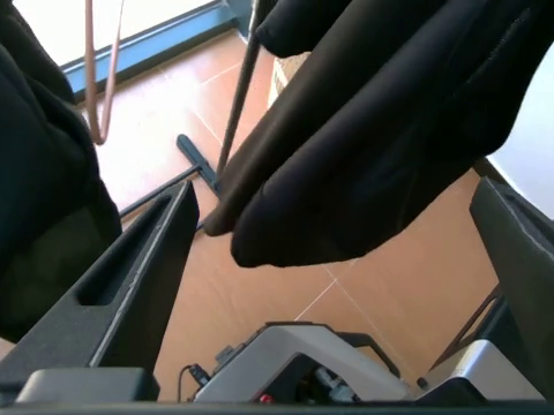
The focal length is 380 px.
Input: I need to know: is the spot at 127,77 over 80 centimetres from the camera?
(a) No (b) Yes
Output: (b)
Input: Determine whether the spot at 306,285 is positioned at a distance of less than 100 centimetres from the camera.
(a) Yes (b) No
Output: (b)
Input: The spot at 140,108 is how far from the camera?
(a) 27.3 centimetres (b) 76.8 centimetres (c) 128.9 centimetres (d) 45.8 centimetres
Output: (c)
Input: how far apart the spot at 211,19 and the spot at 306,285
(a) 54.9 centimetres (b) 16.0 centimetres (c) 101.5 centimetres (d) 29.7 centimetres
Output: (c)
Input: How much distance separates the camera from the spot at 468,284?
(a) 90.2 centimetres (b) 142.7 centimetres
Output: (b)
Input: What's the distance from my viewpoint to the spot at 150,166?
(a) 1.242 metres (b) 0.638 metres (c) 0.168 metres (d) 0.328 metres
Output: (a)
